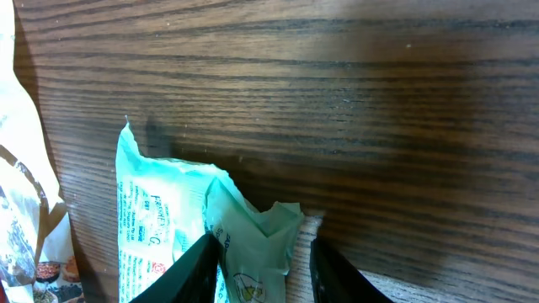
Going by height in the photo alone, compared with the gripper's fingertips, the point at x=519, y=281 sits lower.
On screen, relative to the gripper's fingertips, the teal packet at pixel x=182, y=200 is higher.
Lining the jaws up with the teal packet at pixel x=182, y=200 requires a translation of 2.8 centimetres to the left and 1.7 centimetres up.
